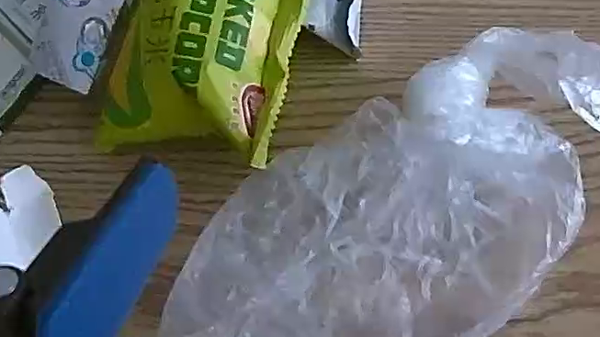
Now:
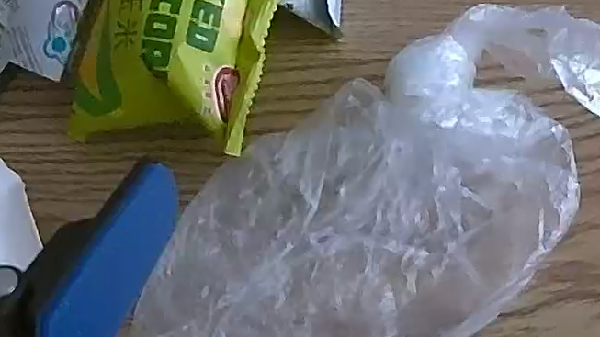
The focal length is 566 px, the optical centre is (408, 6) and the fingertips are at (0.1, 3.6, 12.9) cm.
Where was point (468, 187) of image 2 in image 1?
[480, 200]
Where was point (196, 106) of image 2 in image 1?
[223, 121]
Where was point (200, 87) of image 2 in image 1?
[228, 103]
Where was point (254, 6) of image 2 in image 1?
[279, 27]
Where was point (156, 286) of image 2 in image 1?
[184, 289]
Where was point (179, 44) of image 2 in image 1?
[208, 62]
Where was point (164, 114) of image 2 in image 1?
[192, 128]
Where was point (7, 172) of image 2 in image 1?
[36, 180]
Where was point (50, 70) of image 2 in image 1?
[79, 83]
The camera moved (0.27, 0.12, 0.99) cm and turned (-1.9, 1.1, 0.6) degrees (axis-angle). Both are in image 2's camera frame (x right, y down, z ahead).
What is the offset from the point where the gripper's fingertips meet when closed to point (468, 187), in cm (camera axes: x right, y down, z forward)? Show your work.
In image 1: (480, 200)
Lens distortion: too large to triangulate
Estimated depth ≈ 15.8 cm
Right of the camera ≈ 1.7 cm
Down from the camera ≈ 5.3 cm
Offset = (right, down, depth) - fingertips = (1.7, 5.3, 15.8) - (0.1, 3.6, 12.9) = (1.6, 1.7, 2.9) cm
Between the fingers? no
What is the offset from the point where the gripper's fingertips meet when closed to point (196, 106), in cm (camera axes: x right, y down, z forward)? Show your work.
In image 1: (223, 121)
Lens distortion: too large to triangulate
Estimated depth ≈ 15.4 cm
Right of the camera ≈ -6.2 cm
Down from the camera ≈ 2.9 cm
Offset = (right, down, depth) - fingertips = (-6.2, 2.9, 15.4) - (0.1, 3.6, 12.9) = (-6.3, -0.7, 2.5) cm
Between the fingers? no
